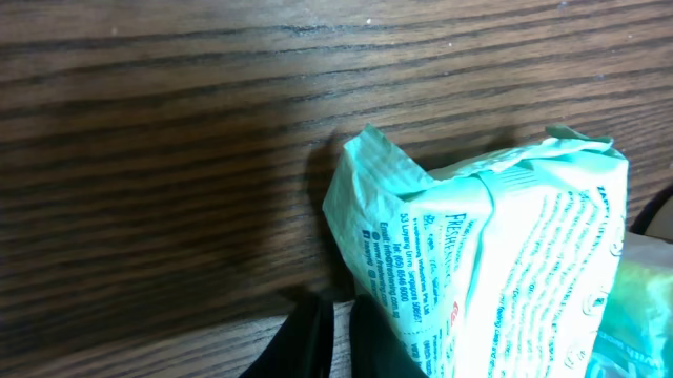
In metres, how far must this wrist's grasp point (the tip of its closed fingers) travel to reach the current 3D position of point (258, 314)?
0.022

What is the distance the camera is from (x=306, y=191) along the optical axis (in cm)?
9.1

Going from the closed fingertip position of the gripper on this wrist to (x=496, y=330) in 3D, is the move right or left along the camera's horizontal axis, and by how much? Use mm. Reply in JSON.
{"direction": "right", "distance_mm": 43}

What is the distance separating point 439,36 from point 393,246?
0.057 meters

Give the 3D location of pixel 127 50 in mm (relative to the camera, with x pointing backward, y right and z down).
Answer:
(-73, -45, -30)

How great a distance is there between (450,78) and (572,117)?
0.046m

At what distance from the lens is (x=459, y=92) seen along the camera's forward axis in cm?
9.5

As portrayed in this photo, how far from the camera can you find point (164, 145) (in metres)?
0.080

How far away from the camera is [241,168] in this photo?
8.5cm

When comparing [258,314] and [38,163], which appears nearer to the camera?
[38,163]

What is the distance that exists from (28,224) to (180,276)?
0.114 feet

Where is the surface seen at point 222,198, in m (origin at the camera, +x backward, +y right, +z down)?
(-0.086, -0.029, 0.002)

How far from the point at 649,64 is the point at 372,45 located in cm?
9.5

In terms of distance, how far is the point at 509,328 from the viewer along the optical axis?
92 millimetres

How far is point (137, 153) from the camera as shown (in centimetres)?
7.9

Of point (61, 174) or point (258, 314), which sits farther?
point (258, 314)

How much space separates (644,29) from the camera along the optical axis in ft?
0.346

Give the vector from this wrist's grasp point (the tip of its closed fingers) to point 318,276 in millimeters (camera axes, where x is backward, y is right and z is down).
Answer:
(-4, -5, -9)

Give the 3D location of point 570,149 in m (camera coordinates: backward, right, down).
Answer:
(-0.086, 0.059, -0.010)

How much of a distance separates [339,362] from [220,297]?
0.045 metres

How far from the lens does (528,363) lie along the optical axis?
0.096 metres

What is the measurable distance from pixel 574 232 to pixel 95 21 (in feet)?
0.399

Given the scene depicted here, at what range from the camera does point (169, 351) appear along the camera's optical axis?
0.306 feet
